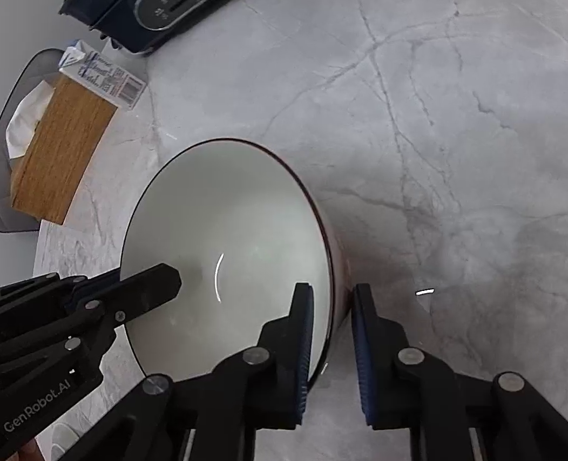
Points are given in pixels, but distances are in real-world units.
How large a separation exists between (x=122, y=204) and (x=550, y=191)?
0.358 metres

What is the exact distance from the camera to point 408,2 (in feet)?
0.659

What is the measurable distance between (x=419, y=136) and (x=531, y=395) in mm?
154

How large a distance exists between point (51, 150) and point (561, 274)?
532mm

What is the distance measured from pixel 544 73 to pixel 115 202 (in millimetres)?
393

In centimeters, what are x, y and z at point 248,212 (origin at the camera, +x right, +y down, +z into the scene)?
(-1.8, -0.9, 16.5)

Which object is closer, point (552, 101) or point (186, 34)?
point (552, 101)

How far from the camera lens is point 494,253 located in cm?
13.8

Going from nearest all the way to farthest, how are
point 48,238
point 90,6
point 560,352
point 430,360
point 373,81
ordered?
point 430,360 < point 560,352 < point 373,81 < point 90,6 < point 48,238

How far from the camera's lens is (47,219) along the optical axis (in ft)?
1.285

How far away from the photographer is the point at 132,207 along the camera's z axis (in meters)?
0.304

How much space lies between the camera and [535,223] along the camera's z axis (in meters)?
0.129

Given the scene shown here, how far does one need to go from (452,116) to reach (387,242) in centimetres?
8.3

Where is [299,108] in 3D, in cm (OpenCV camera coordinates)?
(1.0, -8.7, 22.6)

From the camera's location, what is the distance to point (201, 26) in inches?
13.53

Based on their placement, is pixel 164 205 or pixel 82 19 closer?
pixel 164 205

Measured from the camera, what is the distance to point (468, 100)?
0.529ft

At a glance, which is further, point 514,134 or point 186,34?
point 186,34

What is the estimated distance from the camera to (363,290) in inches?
4.48

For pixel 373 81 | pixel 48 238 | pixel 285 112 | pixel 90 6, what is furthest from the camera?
pixel 48 238

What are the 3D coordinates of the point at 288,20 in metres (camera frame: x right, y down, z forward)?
(-0.001, -0.192, 0.262)

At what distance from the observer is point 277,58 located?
0.831 feet

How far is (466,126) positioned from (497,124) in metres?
0.018
